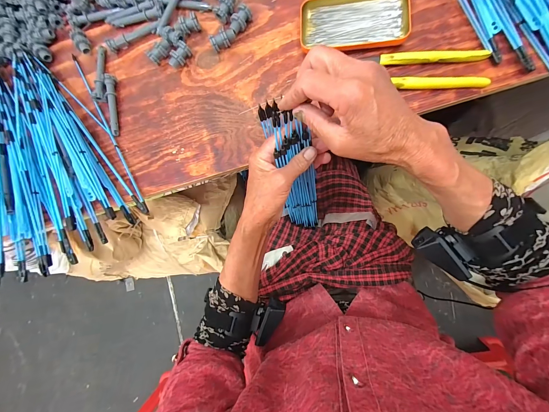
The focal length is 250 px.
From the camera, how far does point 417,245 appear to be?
0.954 feet

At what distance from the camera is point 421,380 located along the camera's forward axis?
24.1 cm

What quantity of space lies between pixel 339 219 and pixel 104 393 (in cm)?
159.2

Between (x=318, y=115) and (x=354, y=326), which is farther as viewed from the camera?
(x=354, y=326)

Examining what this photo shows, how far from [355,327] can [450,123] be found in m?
0.95

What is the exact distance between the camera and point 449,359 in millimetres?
247

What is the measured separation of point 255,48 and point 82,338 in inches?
64.74

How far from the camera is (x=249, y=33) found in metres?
0.39

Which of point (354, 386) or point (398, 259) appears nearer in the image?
point (354, 386)

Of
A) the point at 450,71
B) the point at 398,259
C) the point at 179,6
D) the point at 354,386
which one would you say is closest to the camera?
the point at 354,386

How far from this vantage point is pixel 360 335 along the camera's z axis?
0.970ft

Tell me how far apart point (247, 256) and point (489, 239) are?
26.4 centimetres

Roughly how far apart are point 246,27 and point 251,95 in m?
0.11

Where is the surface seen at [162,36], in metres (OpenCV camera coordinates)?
(-0.175, -0.266, 0.400)

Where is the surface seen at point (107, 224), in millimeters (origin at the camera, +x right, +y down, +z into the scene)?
(-472, 51, 722)

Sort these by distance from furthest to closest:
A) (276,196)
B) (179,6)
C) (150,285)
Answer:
1. (150,285)
2. (179,6)
3. (276,196)

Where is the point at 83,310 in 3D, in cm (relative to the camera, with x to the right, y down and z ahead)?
(-97.9, 53.7, 131.2)

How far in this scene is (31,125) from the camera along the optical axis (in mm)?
412

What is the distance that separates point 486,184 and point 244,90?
0.33m

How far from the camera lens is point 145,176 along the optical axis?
0.40 meters

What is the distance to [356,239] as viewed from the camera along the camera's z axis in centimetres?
50.3

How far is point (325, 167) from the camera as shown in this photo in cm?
59.3

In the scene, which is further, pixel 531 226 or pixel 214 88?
pixel 214 88
